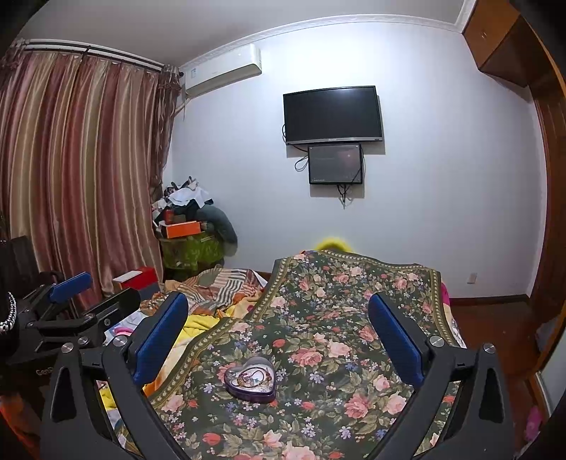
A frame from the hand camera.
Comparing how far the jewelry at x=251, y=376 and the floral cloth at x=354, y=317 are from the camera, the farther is the floral cloth.
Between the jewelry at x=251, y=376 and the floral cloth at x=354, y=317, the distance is 0.35 m.
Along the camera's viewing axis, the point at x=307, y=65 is 1.38 m out.
